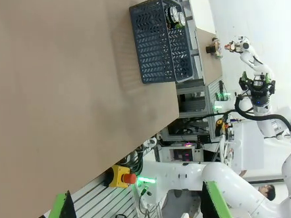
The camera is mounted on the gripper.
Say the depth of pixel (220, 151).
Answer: 263.7 cm
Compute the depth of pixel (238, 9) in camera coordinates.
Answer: 358.6 cm
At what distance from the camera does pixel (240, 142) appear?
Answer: 307.5 cm
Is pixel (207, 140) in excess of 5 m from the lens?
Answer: no
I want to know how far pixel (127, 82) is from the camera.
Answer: 72.7 cm
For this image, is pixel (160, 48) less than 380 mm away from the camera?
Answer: no
